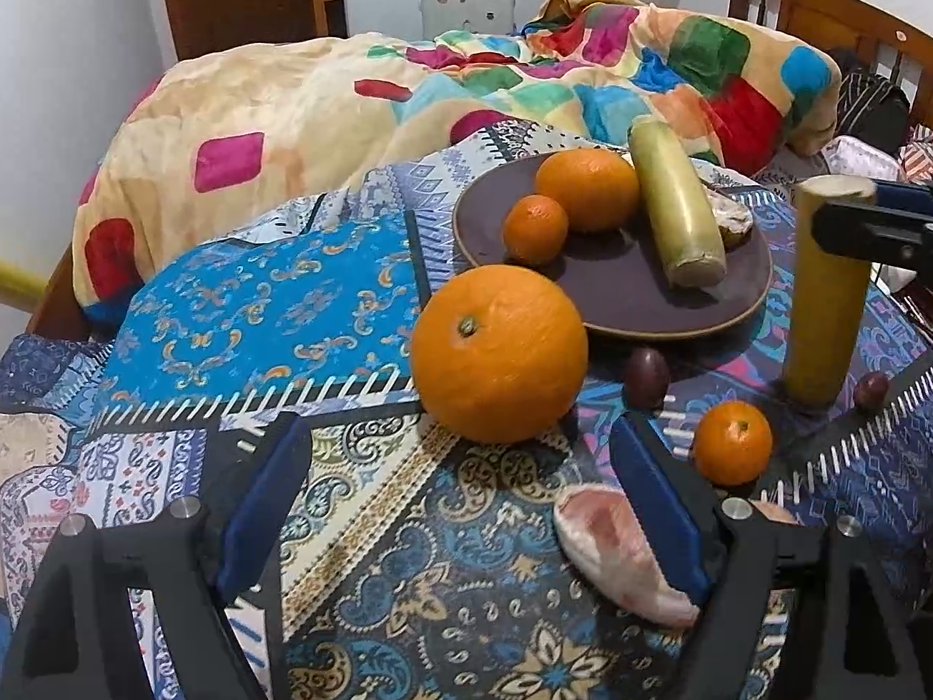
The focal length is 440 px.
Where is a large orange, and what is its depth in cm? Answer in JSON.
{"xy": [497, 347], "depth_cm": 14.0}
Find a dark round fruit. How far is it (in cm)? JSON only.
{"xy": [645, 376], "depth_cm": 17.0}
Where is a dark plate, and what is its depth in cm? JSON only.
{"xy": [613, 276], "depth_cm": 23.1}
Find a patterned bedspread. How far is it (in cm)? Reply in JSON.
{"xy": [438, 628], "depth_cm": 11.5}
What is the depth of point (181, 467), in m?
0.160
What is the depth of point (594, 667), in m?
0.099
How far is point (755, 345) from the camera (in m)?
0.193
